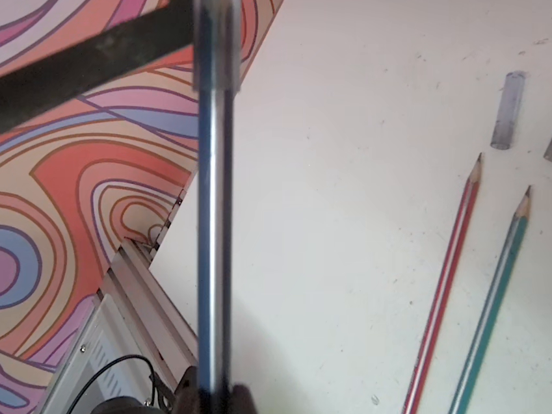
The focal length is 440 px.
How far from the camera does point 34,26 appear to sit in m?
0.407

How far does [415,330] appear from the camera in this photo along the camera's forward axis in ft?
0.976

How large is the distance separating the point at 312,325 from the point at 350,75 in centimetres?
20.2

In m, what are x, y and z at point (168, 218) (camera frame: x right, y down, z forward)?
(-0.148, 0.013, 0.581)

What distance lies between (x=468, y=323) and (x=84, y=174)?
0.412m

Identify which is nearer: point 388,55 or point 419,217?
point 419,217

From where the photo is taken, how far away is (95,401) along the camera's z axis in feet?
1.592

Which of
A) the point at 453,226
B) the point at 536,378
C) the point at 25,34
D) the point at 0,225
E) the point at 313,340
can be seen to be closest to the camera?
the point at 536,378

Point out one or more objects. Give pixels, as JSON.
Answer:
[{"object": "dark blue pencil", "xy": [212, 245]}]

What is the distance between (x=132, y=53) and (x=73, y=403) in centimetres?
52.0

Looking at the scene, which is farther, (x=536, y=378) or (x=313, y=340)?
(x=313, y=340)

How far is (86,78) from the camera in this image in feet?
0.301

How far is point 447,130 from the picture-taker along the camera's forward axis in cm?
32.1

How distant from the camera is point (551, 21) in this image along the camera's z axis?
298 mm

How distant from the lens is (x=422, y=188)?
32.1 cm

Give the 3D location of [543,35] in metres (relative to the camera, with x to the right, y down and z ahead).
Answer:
(0.171, -0.105, 0.299)

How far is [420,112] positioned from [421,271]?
0.111 metres

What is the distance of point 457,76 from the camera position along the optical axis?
328 millimetres
